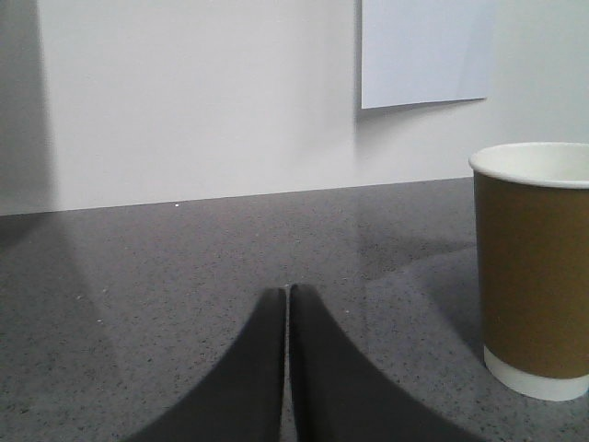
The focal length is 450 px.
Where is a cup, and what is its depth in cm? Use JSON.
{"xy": [530, 184], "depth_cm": 21.9}
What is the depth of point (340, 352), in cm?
8.3
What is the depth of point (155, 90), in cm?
61.2
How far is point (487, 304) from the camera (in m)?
0.269
